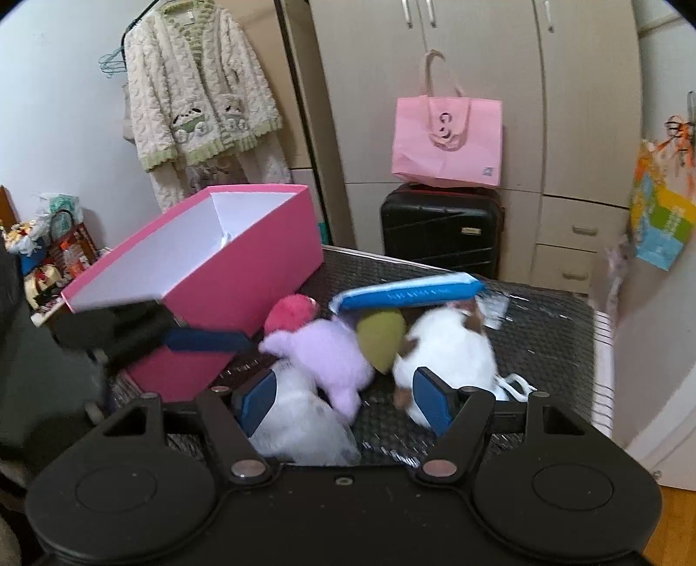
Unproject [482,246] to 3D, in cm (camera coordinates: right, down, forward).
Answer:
(38.8, -15.8, 83.9)

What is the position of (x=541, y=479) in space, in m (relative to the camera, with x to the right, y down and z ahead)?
(0.037, 0.033, 0.045)

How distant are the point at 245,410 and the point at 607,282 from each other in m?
1.160

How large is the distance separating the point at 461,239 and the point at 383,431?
739 millimetres

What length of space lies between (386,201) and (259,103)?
62.6cm

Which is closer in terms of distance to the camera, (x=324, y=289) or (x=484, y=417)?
(x=484, y=417)

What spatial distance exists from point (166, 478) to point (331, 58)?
45.37 inches

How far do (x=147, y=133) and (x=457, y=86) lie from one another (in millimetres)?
964

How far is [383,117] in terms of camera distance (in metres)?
0.929

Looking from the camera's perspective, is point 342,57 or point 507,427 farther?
point 342,57

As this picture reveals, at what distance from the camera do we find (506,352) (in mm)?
276

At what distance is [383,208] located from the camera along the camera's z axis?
3.036 ft

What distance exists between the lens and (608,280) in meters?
0.806

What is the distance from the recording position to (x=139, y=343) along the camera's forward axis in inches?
6.49

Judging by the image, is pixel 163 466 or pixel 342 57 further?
pixel 342 57

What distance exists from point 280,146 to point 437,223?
2.674ft

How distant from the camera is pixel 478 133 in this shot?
746 millimetres

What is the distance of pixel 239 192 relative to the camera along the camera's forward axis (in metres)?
0.443

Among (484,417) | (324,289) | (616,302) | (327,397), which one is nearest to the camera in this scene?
(484,417)

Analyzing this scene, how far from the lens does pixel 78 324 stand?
15.3 centimetres

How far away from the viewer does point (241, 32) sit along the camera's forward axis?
0.853m

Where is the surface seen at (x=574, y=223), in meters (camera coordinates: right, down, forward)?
(0.779, -0.266, 0.866)

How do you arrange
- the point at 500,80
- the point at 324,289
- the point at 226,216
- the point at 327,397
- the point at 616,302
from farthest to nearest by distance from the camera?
the point at 616,302 > the point at 500,80 > the point at 226,216 > the point at 324,289 > the point at 327,397
